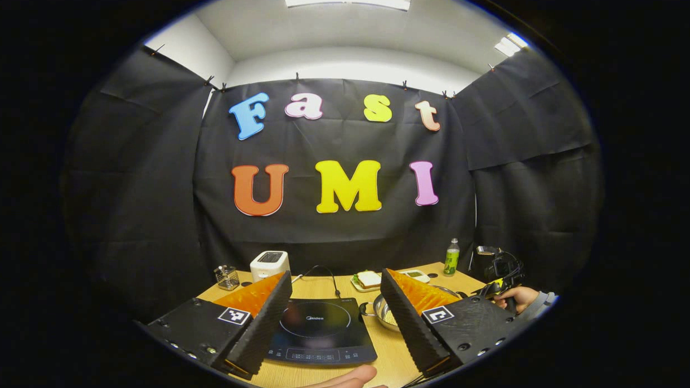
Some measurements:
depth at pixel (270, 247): 80 centimeters
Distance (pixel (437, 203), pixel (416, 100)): 83 centimeters
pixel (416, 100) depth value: 104 centimeters
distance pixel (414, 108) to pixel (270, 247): 131 centimeters
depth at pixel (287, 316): 35 centimeters
